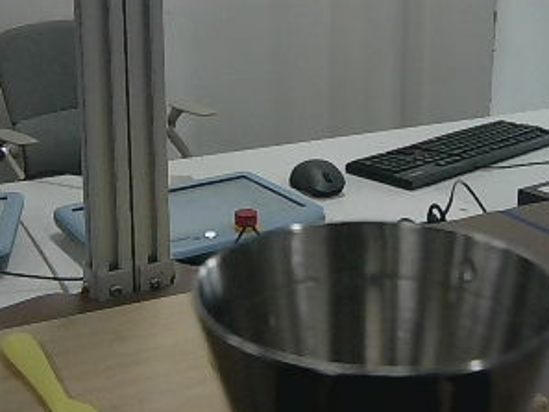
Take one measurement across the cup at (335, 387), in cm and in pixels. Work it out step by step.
Real span: about 4.6 cm
Edges: (224, 387), (536, 387)
Span in pixels = 536 - 224 = 312 px
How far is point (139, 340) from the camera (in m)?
0.575
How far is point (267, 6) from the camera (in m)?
2.890
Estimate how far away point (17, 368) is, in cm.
52.9
